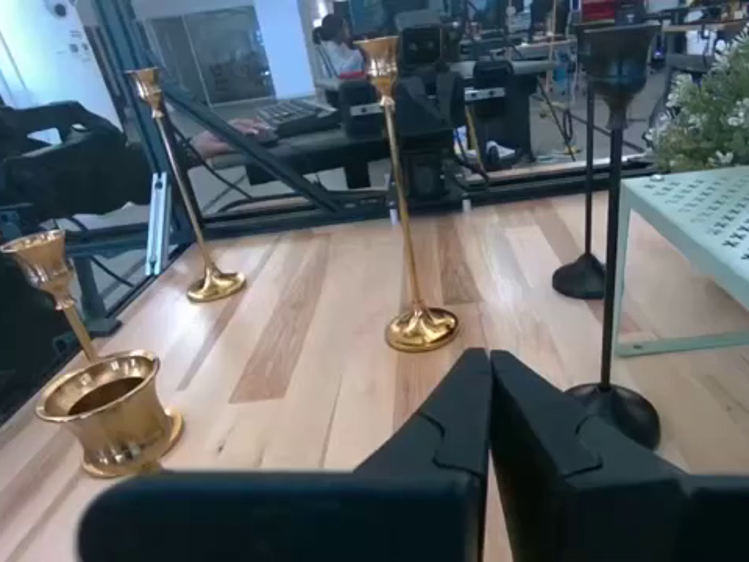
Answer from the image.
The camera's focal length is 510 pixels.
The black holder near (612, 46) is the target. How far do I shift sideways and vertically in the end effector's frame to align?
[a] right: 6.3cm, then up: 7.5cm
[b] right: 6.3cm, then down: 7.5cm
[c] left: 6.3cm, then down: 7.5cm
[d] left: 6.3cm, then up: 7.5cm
a
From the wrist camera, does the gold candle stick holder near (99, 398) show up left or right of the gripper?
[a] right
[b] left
b
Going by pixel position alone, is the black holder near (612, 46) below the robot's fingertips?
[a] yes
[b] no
b
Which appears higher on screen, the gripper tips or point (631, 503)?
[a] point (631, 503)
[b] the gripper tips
b
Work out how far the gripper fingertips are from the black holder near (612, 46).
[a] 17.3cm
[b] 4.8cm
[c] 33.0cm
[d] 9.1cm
a
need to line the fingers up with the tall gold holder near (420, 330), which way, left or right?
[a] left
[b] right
a
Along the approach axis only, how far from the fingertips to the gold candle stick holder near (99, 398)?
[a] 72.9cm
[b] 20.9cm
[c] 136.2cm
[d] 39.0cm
b
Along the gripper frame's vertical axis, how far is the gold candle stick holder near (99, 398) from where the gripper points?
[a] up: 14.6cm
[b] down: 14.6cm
b
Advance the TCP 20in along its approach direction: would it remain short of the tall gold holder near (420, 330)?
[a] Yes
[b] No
b
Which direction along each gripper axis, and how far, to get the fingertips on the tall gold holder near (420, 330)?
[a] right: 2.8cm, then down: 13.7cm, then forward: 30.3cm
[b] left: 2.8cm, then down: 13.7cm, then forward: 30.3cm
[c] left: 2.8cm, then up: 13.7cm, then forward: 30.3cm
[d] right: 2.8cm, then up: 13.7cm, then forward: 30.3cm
b
